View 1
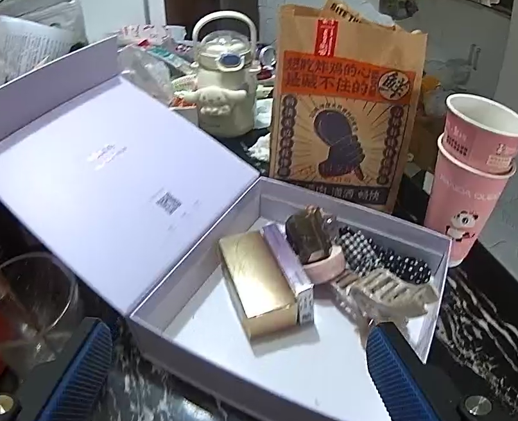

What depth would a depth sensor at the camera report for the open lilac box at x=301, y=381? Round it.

roughly 0.30 m

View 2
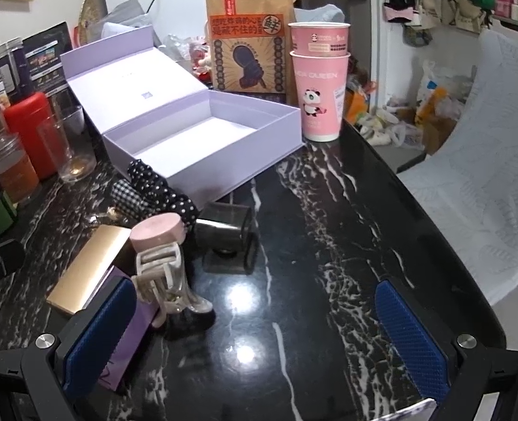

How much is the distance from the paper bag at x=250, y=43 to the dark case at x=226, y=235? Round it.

roughly 0.36 m

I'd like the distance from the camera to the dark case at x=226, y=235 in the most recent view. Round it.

roughly 0.26 m

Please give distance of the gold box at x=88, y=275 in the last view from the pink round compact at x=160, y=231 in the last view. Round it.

roughly 0.08 m

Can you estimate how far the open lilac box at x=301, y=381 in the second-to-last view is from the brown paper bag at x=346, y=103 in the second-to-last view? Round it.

roughly 0.27 m

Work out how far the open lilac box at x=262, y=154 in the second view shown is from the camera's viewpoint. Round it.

roughly 0.37 m

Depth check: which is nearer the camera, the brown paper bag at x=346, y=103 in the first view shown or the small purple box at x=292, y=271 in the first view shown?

the small purple box

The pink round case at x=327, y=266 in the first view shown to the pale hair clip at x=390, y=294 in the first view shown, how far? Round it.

roughly 0.07 m

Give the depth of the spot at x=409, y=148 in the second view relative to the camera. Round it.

roughly 1.75 m

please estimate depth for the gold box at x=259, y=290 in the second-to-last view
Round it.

roughly 0.33 m

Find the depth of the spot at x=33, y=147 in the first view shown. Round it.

roughly 0.34 m

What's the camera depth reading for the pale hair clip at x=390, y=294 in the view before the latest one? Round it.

roughly 0.30 m

